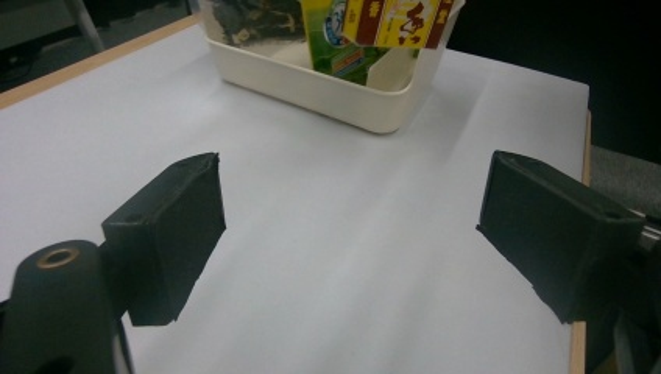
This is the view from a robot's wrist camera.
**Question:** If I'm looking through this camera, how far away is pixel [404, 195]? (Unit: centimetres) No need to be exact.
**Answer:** 27 centimetres.

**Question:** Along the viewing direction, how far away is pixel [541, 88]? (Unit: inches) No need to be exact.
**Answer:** 16 inches.

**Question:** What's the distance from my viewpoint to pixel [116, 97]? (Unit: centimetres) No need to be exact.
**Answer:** 35 centimetres.

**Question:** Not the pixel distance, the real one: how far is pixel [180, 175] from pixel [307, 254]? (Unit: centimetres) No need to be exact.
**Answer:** 15 centimetres.

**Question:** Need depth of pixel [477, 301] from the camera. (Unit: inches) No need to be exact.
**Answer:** 8 inches.

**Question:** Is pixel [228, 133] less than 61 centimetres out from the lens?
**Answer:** Yes.

